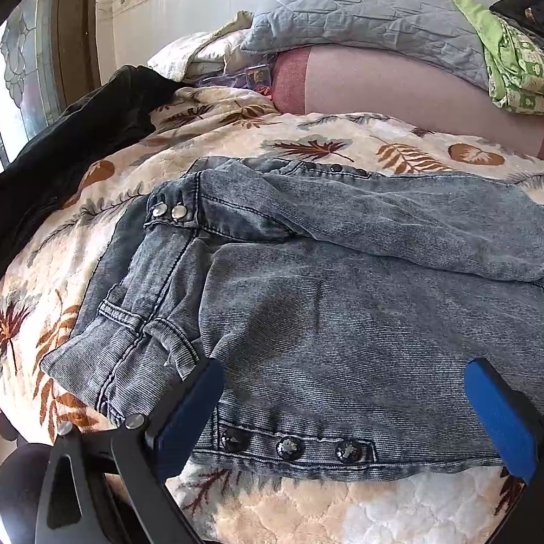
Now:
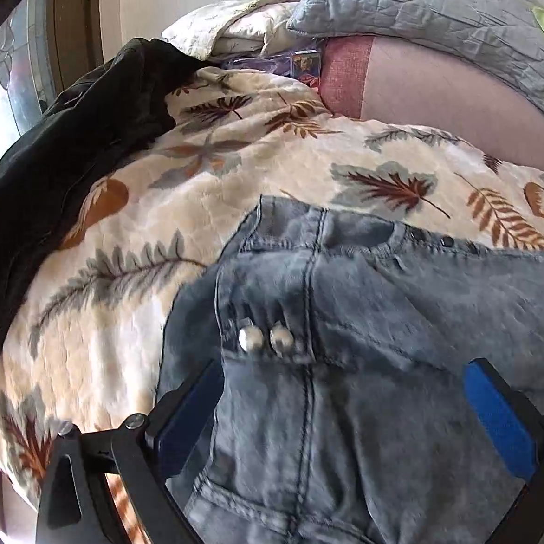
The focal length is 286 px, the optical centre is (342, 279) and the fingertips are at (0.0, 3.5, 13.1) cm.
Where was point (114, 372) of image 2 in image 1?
[80, 259]
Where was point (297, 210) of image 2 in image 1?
[221, 161]
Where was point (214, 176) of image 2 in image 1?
[172, 150]
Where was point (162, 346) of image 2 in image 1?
[112, 235]
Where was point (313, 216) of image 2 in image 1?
[229, 162]
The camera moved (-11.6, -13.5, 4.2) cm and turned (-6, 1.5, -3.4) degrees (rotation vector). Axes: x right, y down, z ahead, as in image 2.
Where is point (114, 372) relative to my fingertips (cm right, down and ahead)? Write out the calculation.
In image 1: (80, 259)
Lens distortion: too large to triangulate
Depth by eye ≈ 16.1 cm
Right of the camera ≈ -17.8 cm
Down from the camera ≈ 7.3 cm
From the fingertips = (right, down, depth) - fingertips = (-17.8, 7.3, 16.1) - (0.0, 3.5, 13.1) = (-17.8, 3.8, 3.0) cm
Between the fingers? no
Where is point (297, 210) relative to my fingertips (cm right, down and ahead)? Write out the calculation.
In image 1: (221, 161)
Lens distortion: too large to triangulate
Depth by eye ≈ 27.2 cm
Right of the camera ≈ -4.5 cm
Down from the camera ≈ -6.7 cm
From the fingertips = (right, down, depth) - fingertips = (-4.5, -6.7, 27.2) - (0.0, 3.5, 13.1) = (-4.5, -10.2, 14.1) cm
Between the fingers? no
